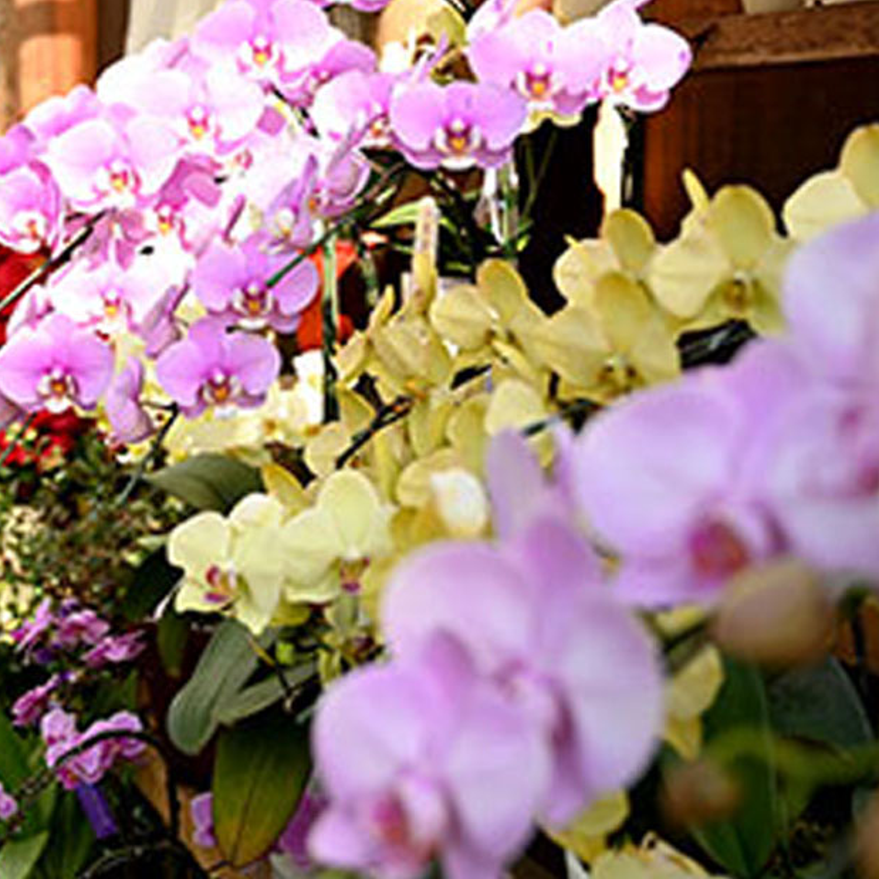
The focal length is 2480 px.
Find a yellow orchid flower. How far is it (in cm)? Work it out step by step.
Location: (723, 261)
Opposite edges: (706, 327), (740, 186)
Apparent size = √((740 - 706)² + (327 - 186)²) = 145 px
True size ≈ 9.7 cm
Distance from the camera = focal length · true size / apparent size = 2480 · 9.7 / 145 = 165.9 cm
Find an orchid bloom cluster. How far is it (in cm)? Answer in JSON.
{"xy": [263, 164], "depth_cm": 195.2}
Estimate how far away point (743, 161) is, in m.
2.676
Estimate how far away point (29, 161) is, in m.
1.976
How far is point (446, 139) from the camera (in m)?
1.894
